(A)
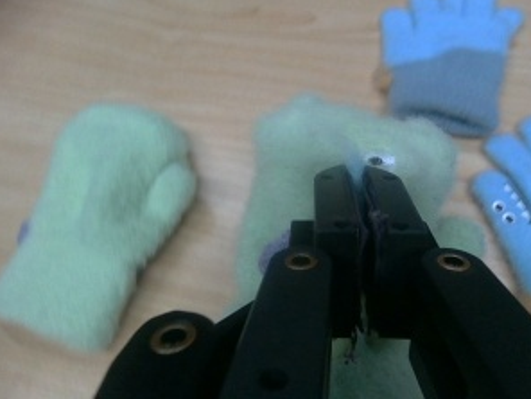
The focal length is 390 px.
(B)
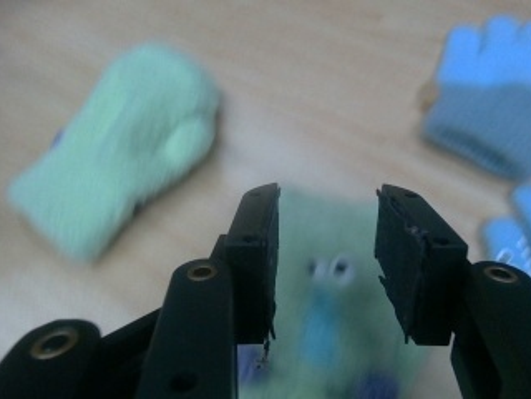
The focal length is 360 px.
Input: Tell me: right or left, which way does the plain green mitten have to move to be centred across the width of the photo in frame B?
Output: Right
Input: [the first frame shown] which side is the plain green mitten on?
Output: Left
